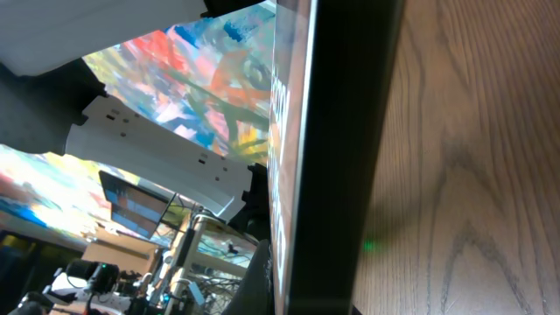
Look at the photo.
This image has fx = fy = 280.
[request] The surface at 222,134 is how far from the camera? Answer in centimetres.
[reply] Approximately 128.9 centimetres
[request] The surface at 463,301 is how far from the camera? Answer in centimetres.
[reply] Approximately 23.7 centimetres
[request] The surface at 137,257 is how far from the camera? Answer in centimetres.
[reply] Approximately 354.6 centimetres
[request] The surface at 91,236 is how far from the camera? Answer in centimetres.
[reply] Approximately 362.6 centimetres
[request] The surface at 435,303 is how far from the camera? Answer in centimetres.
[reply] Approximately 25.8 centimetres
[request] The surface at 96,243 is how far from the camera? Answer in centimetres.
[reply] Approximately 353.6 centimetres
